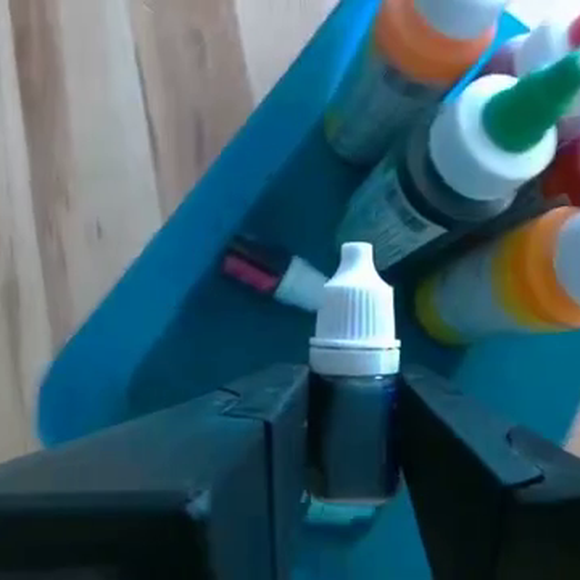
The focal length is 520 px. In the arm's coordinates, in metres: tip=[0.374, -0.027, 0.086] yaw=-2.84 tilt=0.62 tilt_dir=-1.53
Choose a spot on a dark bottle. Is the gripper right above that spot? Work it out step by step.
Dark bottle: at (353, 387)
Where the gripper would land: (358, 378)
Offset right in the picture ≈ -0.005 m
Offset up in the picture ≈ -0.003 m
Picture right, in the arm's axes = (cos(yaw), sin(yaw)) = (cos(-2.84), sin(-2.84)) = (-0.955, -0.297)
Picture up, in the arm's axes = (-sin(yaw), cos(yaw)) = (0.297, -0.955)
Move = offset right × picture right + offset up × picture up = -0.005 × (-0.955, -0.297) + (-0.003) × (0.297, -0.955) = (0.004, 0.004) m
New position = tip + move = (0.374, -0.027) + (0.004, 0.004) = (0.378, -0.023) m
Distance to move = √(0.004² + 0.004²) = 0.006 m
Lined up (within 0.02 m)? 0.006 < 0.02, so yes
